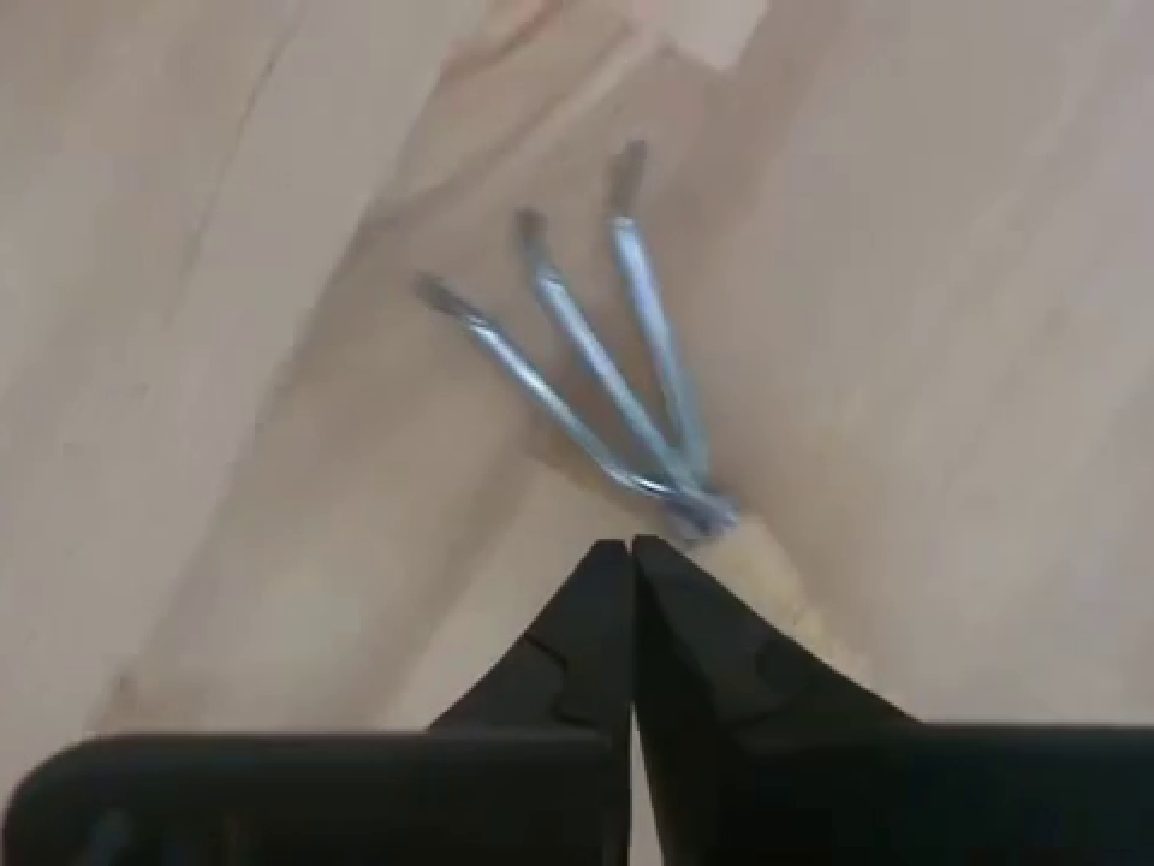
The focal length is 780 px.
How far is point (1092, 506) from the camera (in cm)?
14.2
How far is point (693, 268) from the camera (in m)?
0.14
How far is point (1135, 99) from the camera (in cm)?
13.8
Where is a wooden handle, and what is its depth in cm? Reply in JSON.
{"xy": [746, 561], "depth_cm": 14.6}
